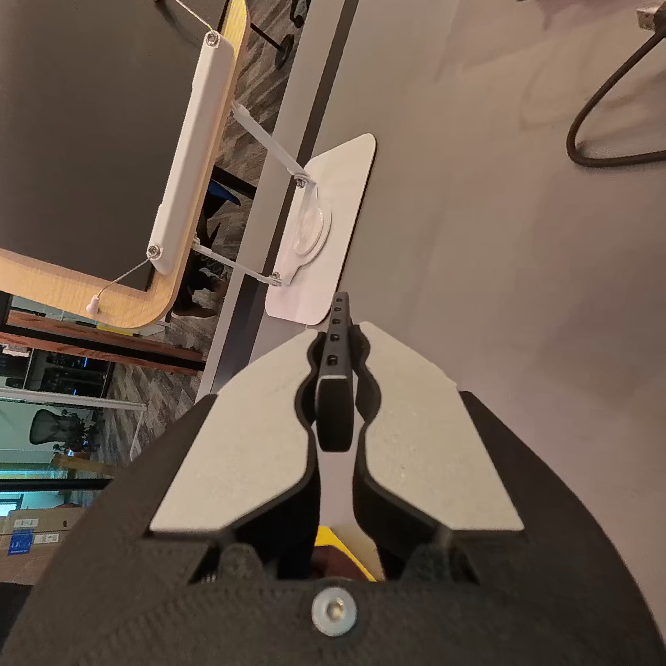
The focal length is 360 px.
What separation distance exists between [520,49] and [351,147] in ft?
0.647

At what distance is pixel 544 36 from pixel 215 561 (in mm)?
378

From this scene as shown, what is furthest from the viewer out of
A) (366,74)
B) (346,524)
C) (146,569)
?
(366,74)

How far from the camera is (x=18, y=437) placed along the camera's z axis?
4.741 metres

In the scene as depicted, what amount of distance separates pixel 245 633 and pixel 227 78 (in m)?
0.417

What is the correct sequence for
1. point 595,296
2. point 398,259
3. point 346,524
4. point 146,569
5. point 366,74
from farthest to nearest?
point 366,74 > point 398,259 > point 346,524 > point 595,296 > point 146,569

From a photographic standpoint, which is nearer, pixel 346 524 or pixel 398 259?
pixel 346 524

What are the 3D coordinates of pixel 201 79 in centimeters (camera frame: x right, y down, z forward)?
(-11.3, -21.6, 33.2)

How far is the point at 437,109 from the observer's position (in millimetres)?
353

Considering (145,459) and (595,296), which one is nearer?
(145,459)

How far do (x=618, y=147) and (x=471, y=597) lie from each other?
10.49 inches

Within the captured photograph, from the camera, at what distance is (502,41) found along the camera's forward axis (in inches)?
12.23

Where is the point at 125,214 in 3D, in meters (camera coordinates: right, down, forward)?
(-0.192, -0.108, 0.350)

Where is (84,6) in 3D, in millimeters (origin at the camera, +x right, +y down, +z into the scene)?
(-238, -309, 376)

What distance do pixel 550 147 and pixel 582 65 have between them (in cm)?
5.3

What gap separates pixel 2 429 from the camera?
4.596 m

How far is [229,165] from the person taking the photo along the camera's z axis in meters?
3.543

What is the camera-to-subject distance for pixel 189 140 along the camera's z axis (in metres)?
0.330

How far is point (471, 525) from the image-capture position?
6.0 cm

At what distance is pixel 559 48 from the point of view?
0.267 m

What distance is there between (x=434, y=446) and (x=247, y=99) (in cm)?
414.2

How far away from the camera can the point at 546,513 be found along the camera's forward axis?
0.062m

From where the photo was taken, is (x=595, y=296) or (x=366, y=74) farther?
(x=366, y=74)
